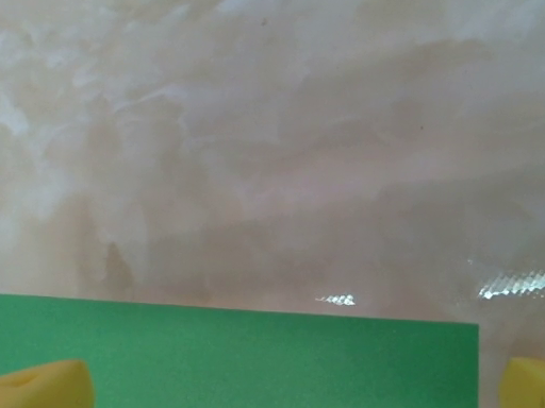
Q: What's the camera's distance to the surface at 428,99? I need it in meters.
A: Somewhere near 0.096 m.
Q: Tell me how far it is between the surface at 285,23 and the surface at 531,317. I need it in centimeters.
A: Around 9.0 cm.
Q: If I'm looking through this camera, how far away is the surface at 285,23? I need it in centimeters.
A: Its depth is about 10.7 cm.
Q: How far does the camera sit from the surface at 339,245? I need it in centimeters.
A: I'd estimate 10.0 cm.
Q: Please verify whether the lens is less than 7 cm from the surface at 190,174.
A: nope
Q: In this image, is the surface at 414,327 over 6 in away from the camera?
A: nope
